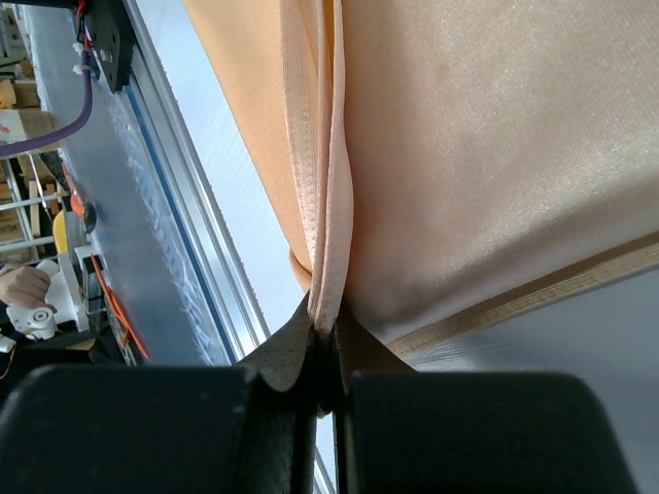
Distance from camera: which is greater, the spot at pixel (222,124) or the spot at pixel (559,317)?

The spot at pixel (222,124)

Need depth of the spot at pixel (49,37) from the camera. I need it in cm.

Approx. 52.8 cm

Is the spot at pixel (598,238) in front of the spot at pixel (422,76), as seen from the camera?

Yes

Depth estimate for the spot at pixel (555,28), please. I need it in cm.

Approx. 7.9 cm

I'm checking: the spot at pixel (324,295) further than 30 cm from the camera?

No

